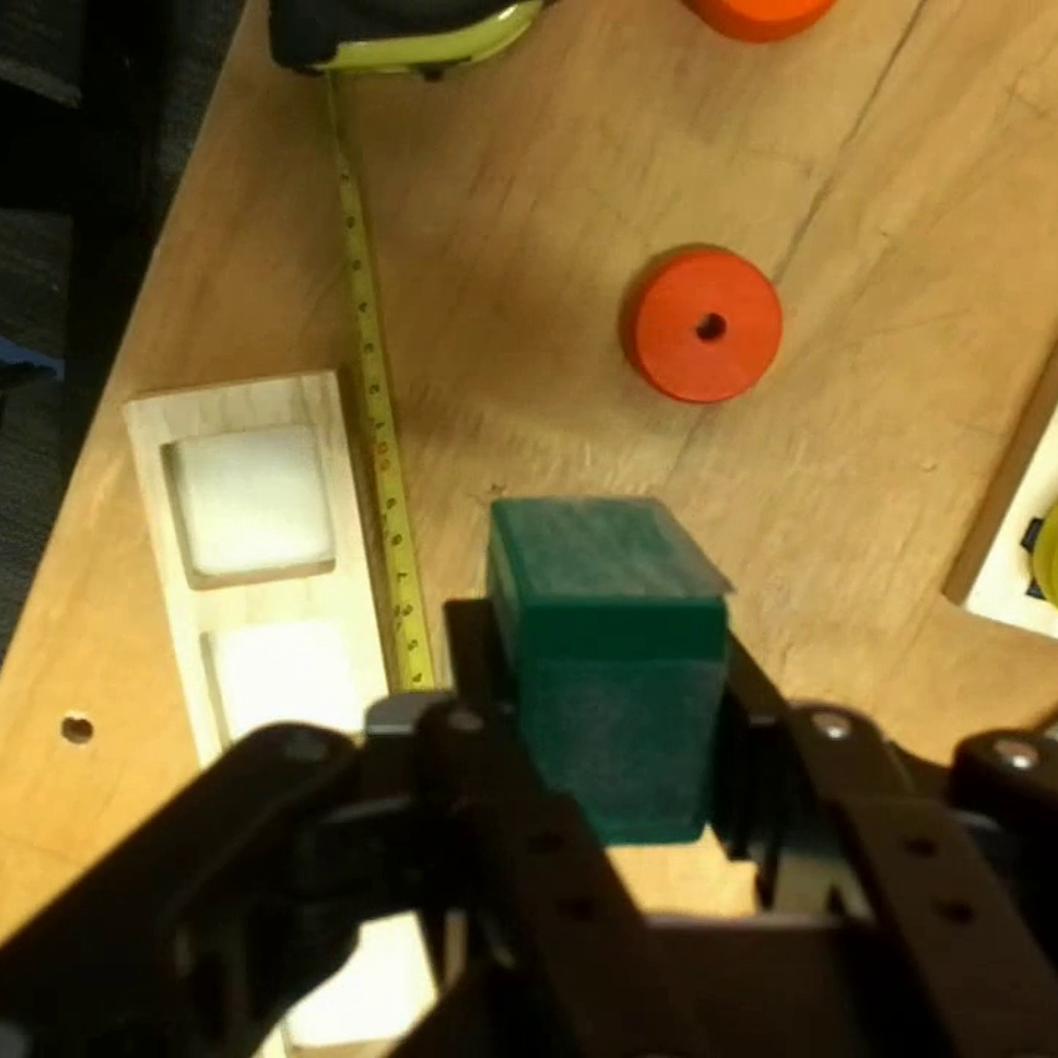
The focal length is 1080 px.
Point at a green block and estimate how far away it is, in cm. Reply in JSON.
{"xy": [604, 589], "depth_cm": 14.3}
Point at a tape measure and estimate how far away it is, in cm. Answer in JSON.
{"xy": [376, 379], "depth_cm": 27.3}
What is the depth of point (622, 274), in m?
0.27
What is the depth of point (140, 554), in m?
0.29
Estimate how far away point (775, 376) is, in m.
0.28
